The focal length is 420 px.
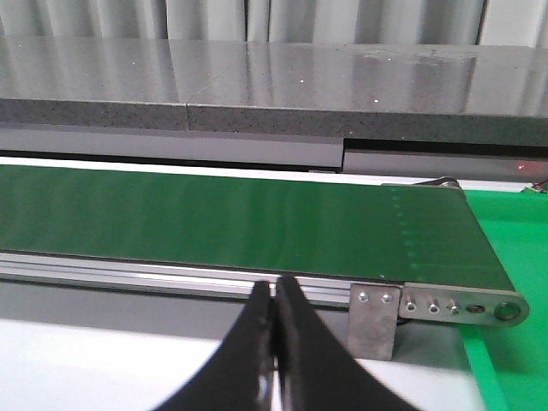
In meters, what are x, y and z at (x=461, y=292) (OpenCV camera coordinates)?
(0.122, 0.063, 0.279)

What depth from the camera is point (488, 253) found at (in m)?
0.317

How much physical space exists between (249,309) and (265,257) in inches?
8.71

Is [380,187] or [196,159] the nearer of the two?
[380,187]

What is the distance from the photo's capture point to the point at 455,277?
0.954ft

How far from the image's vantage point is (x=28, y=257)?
0.325 m

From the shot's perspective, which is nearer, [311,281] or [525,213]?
[311,281]

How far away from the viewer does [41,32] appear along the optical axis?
1220 mm

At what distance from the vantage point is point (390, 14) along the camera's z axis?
103.3 centimetres

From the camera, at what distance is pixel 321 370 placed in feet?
0.235

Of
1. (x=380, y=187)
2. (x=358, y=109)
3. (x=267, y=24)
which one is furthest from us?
(x=267, y=24)

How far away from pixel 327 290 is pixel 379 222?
0.090m

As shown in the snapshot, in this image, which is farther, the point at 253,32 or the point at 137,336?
the point at 253,32

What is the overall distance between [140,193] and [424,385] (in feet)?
0.961

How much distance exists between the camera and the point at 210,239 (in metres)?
0.338

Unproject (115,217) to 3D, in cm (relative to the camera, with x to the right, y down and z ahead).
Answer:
(-14.2, 1.9, 36.9)

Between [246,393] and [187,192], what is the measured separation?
0.356 m

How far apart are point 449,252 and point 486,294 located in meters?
0.047

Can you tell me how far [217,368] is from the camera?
73mm

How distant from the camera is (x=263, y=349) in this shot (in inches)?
3.14

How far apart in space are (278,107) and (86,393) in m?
0.399

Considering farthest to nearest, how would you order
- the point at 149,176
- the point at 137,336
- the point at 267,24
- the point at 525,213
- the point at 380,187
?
the point at 267,24
the point at 525,213
the point at 149,176
the point at 380,187
the point at 137,336

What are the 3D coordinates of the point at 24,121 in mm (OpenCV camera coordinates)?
(-377, -112, 630)
